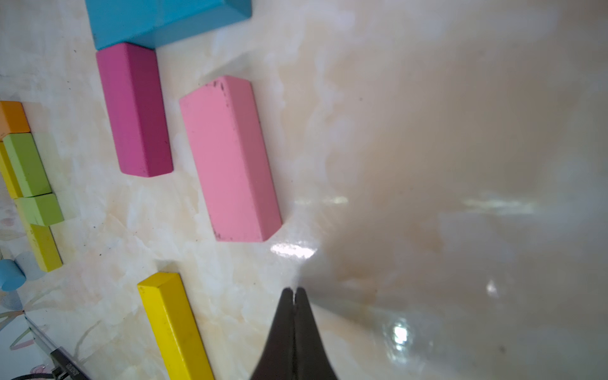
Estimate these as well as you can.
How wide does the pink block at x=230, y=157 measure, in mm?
~30mm.

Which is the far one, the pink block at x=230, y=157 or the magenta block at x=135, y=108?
The magenta block.

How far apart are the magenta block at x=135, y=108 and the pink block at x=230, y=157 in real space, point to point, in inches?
~2.5in.

